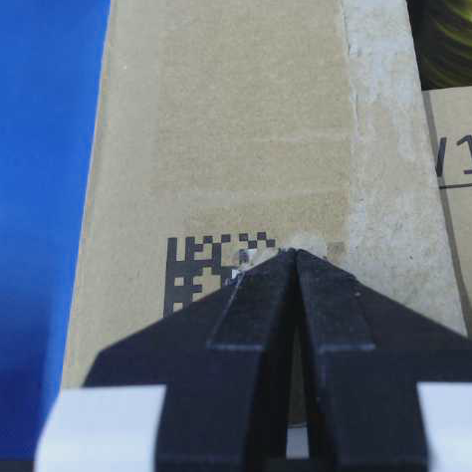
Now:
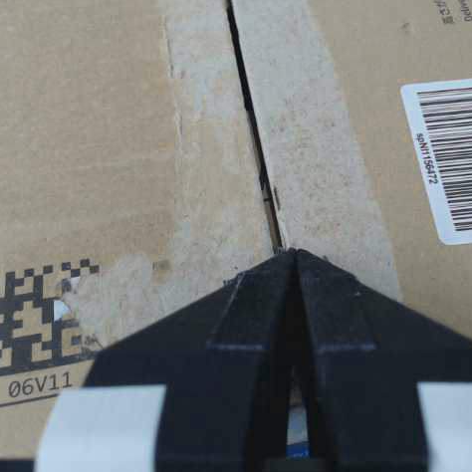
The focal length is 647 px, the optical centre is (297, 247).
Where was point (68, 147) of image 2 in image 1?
[245, 119]
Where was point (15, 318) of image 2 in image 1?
[195, 282]
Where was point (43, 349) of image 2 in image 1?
hidden
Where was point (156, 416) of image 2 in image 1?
on the gripper
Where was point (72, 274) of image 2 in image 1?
[249, 245]
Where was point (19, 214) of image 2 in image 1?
[198, 181]
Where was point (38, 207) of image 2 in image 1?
[216, 176]
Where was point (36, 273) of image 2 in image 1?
[214, 240]
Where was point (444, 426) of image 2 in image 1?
on the gripper
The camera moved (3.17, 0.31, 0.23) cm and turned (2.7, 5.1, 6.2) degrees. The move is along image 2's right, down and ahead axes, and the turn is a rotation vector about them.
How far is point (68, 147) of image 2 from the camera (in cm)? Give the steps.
Same point in image 1: (245, 119)
Lens distortion: small
With the camera's turn undone = (245, 119) rotated by (-2.7, -5.1, -6.2) degrees = (175, 159)
Parallax in x = 175 - 68 = 107 px
Pixels from centre = 175 - 297 = -122 px
Depth = (focal length * move right - pixels from centre * move ahead) / parallax = (647 * 3.17 - (-122) * 0.23) / 107 = (2050.99 - (-28.06)) / 107 = 2079.05 / 107 = 19.4 cm
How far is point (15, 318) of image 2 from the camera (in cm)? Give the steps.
Same point in image 1: (195, 282)
Lens distortion: small
With the camera's turn undone = (195, 282) rotated by (-2.7, -5.1, -6.2) degrees = (141, 328)
Parallax in x = 141 - 15 = 126 px
Pixels from centre = 141 - 297 = -156 px
Depth = (focal length * move right - pixels from centre * move ahead) / parallax = (647 * 3.17 - (-156) * 0.23) / 126 = (2050.99 - (-35.88)) / 126 = 2086.87 / 126 = 16.6 cm
